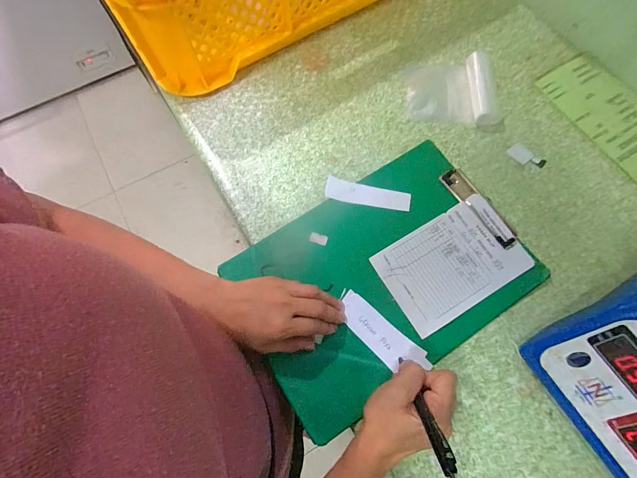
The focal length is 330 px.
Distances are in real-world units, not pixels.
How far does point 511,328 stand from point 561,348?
5.5 centimetres

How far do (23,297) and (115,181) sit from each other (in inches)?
55.15

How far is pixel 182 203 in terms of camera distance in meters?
1.321

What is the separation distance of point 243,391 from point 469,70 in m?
0.495

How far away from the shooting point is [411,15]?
0.527m

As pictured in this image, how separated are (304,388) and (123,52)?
5.218 feet

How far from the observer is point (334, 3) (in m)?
0.486

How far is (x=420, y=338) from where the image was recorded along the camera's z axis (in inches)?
14.40

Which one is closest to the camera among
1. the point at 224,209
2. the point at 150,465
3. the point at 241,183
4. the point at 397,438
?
the point at 150,465

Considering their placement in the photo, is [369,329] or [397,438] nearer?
[397,438]

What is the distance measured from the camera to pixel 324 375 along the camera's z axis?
0.354 metres

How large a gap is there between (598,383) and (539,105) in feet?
1.213

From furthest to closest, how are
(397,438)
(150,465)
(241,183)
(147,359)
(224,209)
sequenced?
(224,209)
(241,183)
(397,438)
(147,359)
(150,465)

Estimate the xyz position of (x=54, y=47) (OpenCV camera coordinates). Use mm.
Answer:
(-1040, -755, 1290)

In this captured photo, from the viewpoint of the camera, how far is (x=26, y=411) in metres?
0.132

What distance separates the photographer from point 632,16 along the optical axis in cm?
45.1

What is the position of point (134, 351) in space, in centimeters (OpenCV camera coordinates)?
(-10.0, 6.1, 17.7)

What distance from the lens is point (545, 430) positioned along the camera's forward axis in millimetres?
338

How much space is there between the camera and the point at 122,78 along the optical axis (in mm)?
1462

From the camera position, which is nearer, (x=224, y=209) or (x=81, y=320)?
(x=81, y=320)

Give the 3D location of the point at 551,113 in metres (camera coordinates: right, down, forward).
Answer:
(0.332, -0.179, 0.467)

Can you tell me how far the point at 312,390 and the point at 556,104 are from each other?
51.2cm

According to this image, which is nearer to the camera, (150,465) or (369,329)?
(150,465)
